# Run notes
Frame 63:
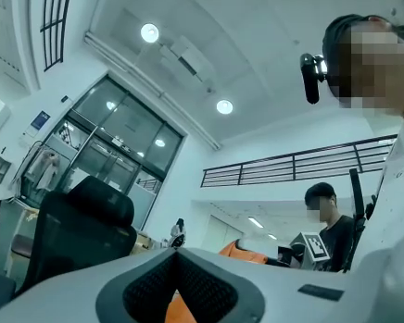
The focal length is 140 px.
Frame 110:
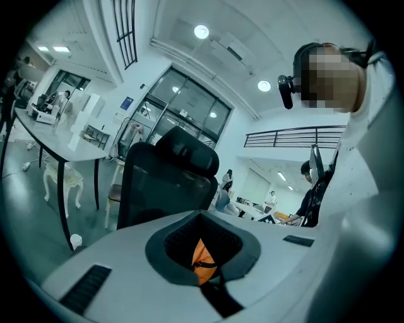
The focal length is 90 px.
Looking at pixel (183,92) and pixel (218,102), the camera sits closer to pixel (183,92).
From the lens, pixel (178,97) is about 3.6 m away.
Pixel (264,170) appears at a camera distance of 5.8 m.
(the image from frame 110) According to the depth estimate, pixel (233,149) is 4.7 m from the camera.
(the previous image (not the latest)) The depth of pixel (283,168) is 3.7 m.
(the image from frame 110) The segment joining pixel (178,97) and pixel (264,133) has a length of 4.2 m.
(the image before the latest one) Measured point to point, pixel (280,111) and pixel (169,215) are 5.5 m apart.
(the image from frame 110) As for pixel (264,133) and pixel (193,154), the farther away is pixel (264,133).
